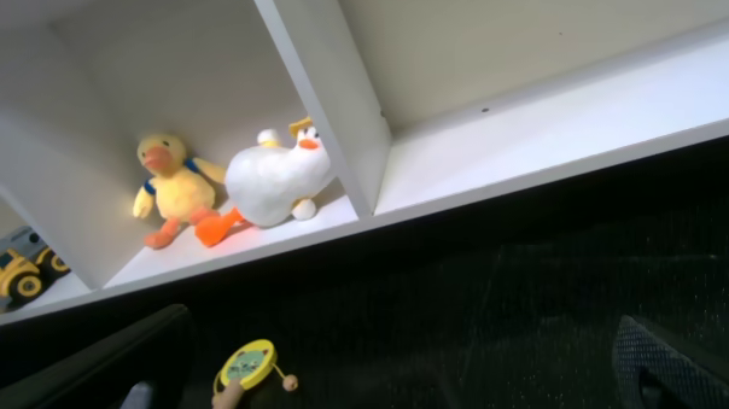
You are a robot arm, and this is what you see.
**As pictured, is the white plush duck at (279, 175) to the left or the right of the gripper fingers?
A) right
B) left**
B

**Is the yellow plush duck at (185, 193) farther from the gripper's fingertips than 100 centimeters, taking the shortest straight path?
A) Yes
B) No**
B

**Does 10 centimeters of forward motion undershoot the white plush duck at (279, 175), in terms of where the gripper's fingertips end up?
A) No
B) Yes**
B

